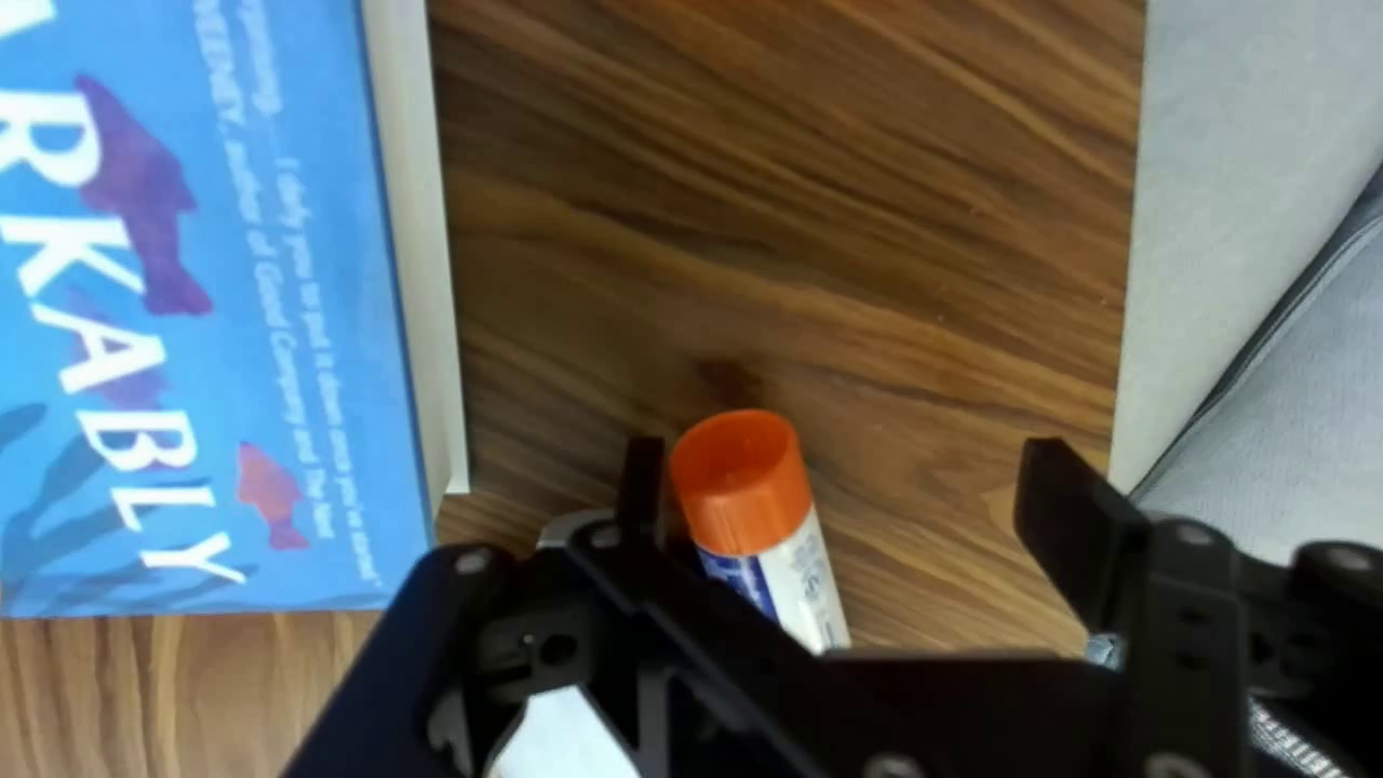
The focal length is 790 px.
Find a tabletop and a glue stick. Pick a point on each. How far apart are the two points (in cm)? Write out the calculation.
Tabletop: pixel (885, 271), depth ≈ 14.9 cm
Glue stick: pixel (759, 531), depth ≈ 14.1 cm
Difference in the image plane ≈ 5.3 cm
Depth difference = 14.9 − 14.1 = 0.8 cm
Total distance = √(difference in the image plane² + depth difference²) = √(5.3² + 0.8²) = 5.4 cm
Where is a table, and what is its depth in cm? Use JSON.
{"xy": [865, 215], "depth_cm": 14.2}
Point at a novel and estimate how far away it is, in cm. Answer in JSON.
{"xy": [215, 325], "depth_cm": 10.7}
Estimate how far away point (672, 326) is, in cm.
15.0
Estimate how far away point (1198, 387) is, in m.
0.58
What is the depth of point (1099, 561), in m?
0.13
